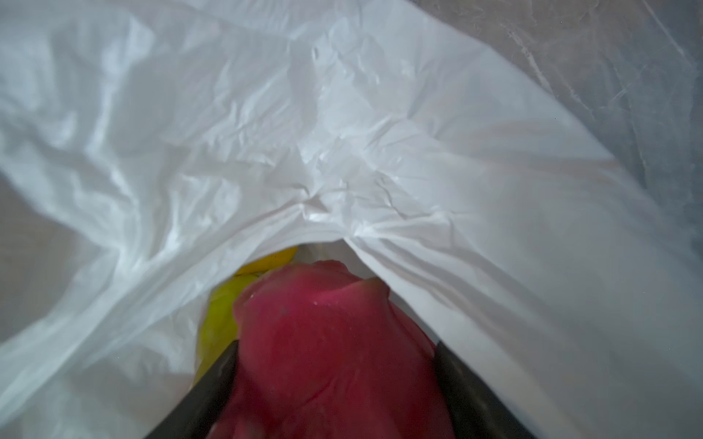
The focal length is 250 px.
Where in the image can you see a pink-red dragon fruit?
[327,315]

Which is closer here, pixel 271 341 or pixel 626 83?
pixel 271 341

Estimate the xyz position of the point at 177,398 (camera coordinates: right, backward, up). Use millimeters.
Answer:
(-117, -174, -123)

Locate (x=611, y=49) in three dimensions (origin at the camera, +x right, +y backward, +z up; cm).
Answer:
(25.2, -23.1, 14.3)

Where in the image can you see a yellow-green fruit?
[220,315]

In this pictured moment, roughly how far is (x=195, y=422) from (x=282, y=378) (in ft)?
0.07

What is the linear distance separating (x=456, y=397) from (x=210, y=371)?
77 millimetres

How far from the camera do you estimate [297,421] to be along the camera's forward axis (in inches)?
2.44

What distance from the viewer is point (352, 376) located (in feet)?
0.22

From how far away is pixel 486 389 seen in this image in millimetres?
68

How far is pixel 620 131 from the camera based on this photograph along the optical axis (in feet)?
0.69

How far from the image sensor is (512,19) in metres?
0.25

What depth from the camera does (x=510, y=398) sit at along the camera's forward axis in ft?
0.54

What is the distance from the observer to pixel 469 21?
0.26m

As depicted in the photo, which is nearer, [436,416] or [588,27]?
[436,416]

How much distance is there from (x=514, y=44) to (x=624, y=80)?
97mm

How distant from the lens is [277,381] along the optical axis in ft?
0.22

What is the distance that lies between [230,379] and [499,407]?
0.08 m

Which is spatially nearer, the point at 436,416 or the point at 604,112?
the point at 436,416
